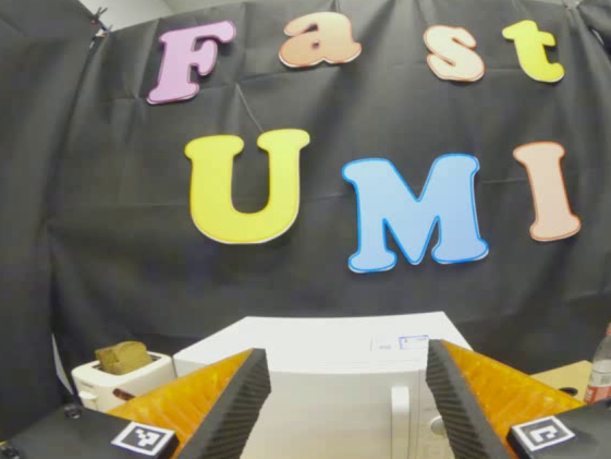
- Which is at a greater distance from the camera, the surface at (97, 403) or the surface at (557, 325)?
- The surface at (557, 325).
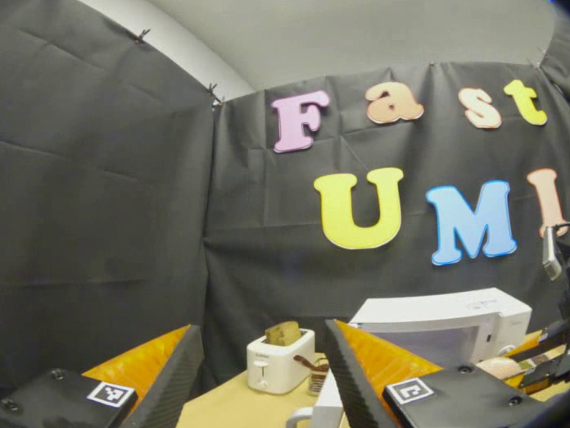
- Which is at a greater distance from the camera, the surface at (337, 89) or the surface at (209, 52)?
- The surface at (209, 52).
